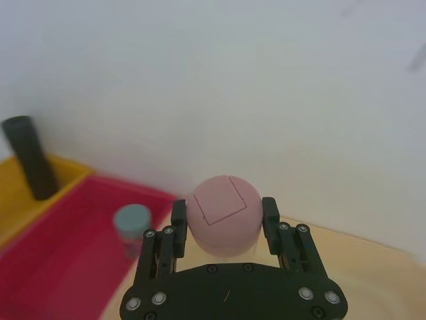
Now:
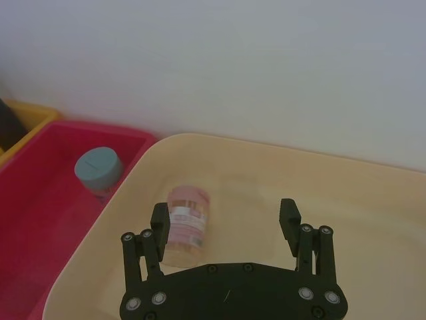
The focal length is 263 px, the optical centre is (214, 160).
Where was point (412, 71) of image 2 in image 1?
[369, 177]
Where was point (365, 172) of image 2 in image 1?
[341, 242]
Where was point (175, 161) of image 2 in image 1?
hidden
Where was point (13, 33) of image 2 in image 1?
[78, 108]
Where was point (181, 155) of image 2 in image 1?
hidden
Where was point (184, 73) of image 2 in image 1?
[211, 155]
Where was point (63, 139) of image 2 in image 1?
[94, 192]
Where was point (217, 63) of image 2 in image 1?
[239, 153]
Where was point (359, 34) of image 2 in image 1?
[336, 150]
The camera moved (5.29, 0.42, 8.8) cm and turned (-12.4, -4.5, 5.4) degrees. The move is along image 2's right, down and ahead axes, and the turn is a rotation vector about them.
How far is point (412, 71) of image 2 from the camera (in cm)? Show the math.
In image 1: (369, 177)
Lens distortion: small
Without the rotation = (369, 177) rotated by (12.4, 4.5, -5.4) degrees = (399, 102)
Parallax in y = 102 − 71 = 31 px
Pixels from centre = 102 − 160 = -58 px
Depth = (focal length × move down − pixels from centre × move ahead) ÷ parallax = (263 × 0.42 − (-58) × 8.8) ÷ 31 = (110.46 − (-510.4)) ÷ 31 = 620.86 ÷ 31 = 20.0 cm
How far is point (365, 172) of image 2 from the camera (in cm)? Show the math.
In image 1: (341, 242)
Lens distortion: small
Without the rotation = (341, 242) rotated by (12.4, 4.5, -5.4) degrees = (367, 172)
Parallax in x = 367 − 365 = 2 px, too small to triangulate
Depth ≈ 27.1 cm
